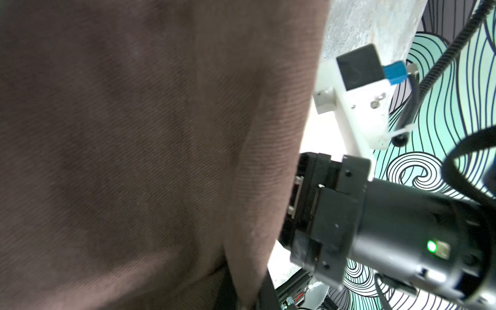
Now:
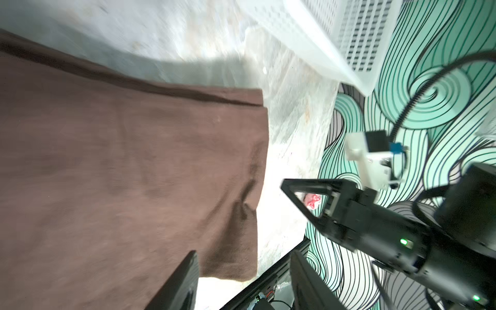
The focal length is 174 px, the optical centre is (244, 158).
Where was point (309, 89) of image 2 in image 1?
[377, 20]
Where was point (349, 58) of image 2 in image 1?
out of view
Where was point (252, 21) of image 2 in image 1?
out of view
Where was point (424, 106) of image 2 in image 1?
out of view
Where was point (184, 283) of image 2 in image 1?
on the gripper
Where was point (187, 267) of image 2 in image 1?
on the gripper
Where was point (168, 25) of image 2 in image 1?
out of view
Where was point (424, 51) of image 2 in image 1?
out of view
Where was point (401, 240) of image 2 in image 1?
moved
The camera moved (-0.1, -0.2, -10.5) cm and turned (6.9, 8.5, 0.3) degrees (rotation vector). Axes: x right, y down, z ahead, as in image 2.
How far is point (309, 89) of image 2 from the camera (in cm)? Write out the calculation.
In image 1: (377, 20)
Lens distortion: small, but non-square pixels can throw off triangulation
Estimated depth ≈ 38.9 cm
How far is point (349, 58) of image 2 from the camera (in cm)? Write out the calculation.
In image 1: out of view, so can't triangulate
Estimated depth ≈ 37.3 cm
